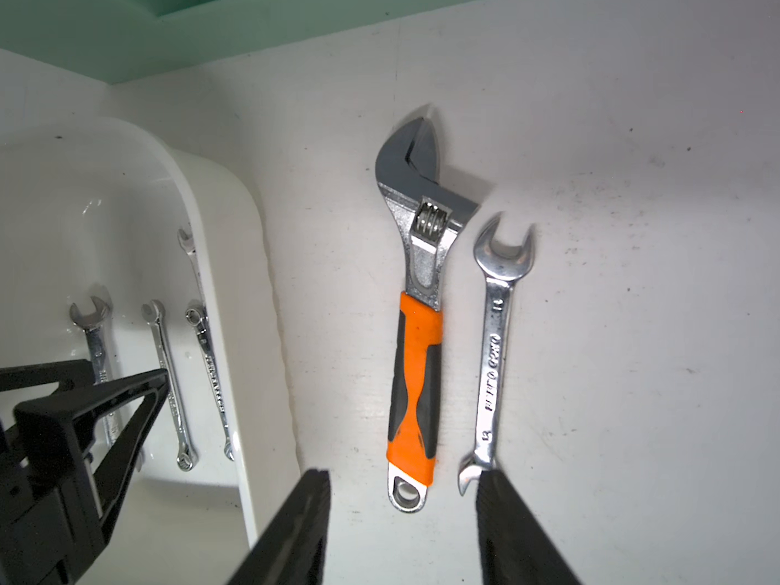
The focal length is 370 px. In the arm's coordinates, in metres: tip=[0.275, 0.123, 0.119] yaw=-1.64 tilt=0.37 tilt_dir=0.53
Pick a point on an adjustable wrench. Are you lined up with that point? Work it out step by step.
Adjustable wrench: at (431, 213)
Spot straight below the gripper: (438, 349)
Gap right in the image ≈ -0.005 m
Gap up in the image ≈ 0.066 m
Image right, in the arm's axes = (cos(yaw), sin(yaw)) = (cos(-1.64), sin(-1.64)) = (-0.069, -0.998)
Image up, in the arm's axes = (-sin(yaw), cos(yaw)) = (0.998, -0.069)
Move = gap right × image right + gap up × image up = -0.005 × (-0.069, -0.998) + 0.066 × (0.998, -0.069) = (0.066, 0.000) m
Goal = tip + move = (0.275, 0.123) + (0.066, 0.000) = (0.341, 0.123) m
Distance to move = √(0.066² + 0.000²) = 0.066 m
Lined up (within 0.02 m)? 0.066 ≥ 0.02, so no
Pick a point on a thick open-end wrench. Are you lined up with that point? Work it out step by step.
Thick open-end wrench: at (196, 316)
Spot straight below the gripper: (438, 349)
Gap right in the image ≈ -0.153 m
Gap up in the image ≈ 0.005 m
Image right, in the arm's axes = (cos(yaw), sin(yaw)) = (cos(-1.64), sin(-1.64)) = (-0.069, -0.998)
Image up, in the arm's axes = (-sin(yaw), cos(yaw)) = (0.998, -0.069)
Move = gap right × image right + gap up × image up = -0.153 × (-0.069, -0.998) + 0.005 × (0.998, -0.069) = (0.016, 0.152) m
Goal = tip + move = (0.275, 0.123) + (0.016, 0.152) = (0.291, 0.275) m
Distance to move = √(0.016² + 0.152²) = 0.153 m
Lined up (within 0.02 m)? 0.153 ≥ 0.02, so no
